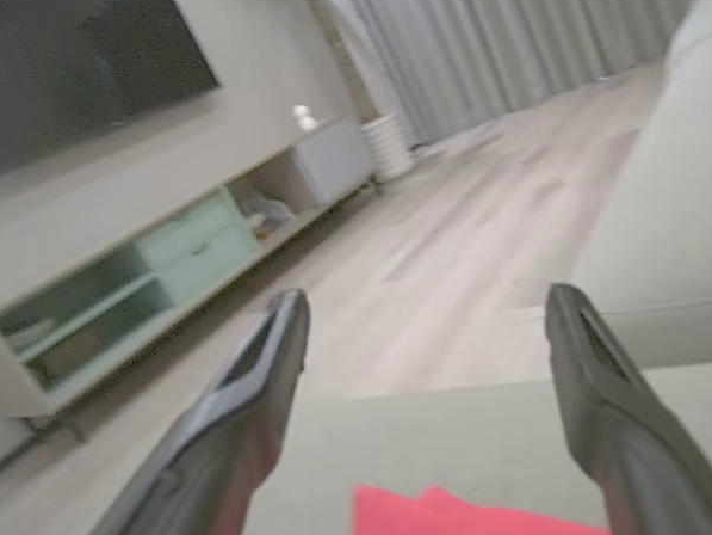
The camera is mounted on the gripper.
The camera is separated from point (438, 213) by 235 centimeters.
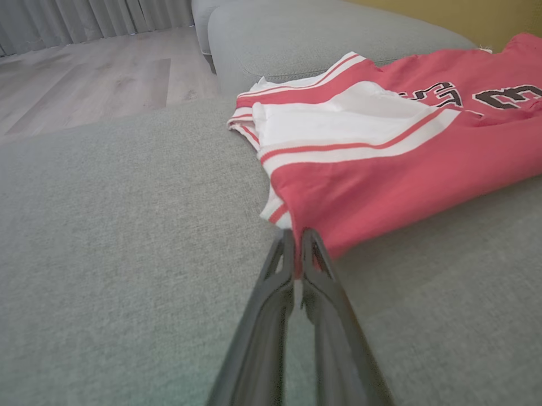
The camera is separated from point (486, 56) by 29 centimeters.
